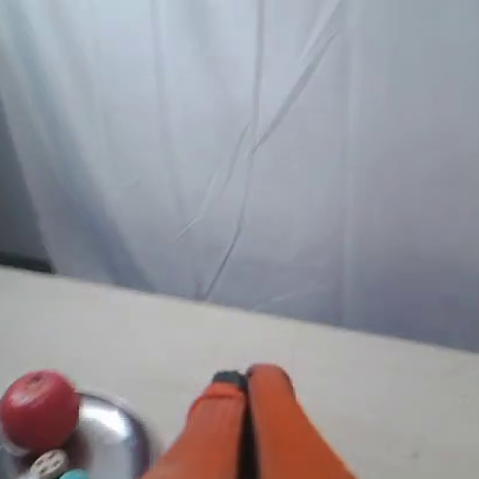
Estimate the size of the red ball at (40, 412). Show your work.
Physical size ≈ 7.7 cm
Edges: (12, 384), (66, 438)
Size in pixels = √((66 - 12)² + (438 - 384)²) = 76 px
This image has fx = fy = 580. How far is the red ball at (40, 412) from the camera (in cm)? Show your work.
Depth = focal length × physical size / size in pixels = 580 × 7.7 / 76 = 58.8 cm
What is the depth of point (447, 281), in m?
0.785
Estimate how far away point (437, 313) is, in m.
0.811
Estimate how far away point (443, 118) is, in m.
0.704
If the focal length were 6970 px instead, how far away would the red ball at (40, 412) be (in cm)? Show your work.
Depth = focal length × physical size / size in pixels = 6970 × 7.7 / 76 = 706.2 cm
